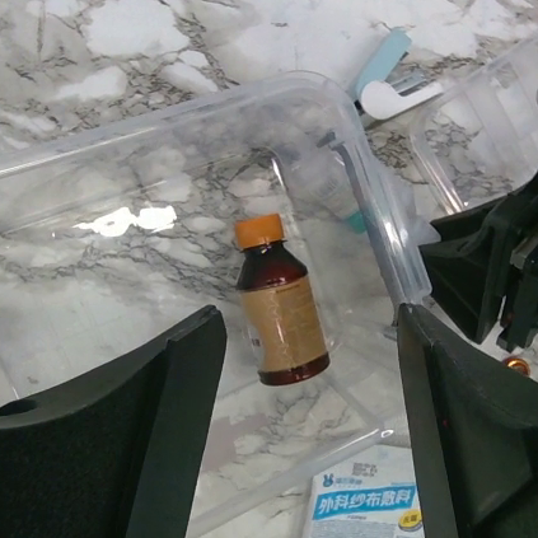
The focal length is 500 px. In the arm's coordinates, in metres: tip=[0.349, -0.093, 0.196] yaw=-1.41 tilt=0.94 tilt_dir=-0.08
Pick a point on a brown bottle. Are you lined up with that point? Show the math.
Brown bottle: at (274, 288)
Spot straight below the gripper: (243, 292)
Error right in the image ≈ 0.017 m
Error up in the image ≈ 0.002 m
Image right, in the arm's axes = (cos(yaw), sin(yaw)) = (cos(-1.41), sin(-1.41)) = (0.160, -0.987)
Image up, in the arm's axes = (-sin(yaw), cos(yaw)) = (0.987, 0.160)
Move = error right × image right + error up × image up = 0.017 × (0.160, -0.987) + 0.002 × (0.987, 0.160) = (0.005, -0.016) m
Target = tip + move = (0.349, -0.093) + (0.005, -0.016) = (0.354, -0.109) m
Distance to move = √(0.005² + (-0.016)²) = 0.017 m
Lined up (within 0.02 m)? 0.017 < 0.02, so yes
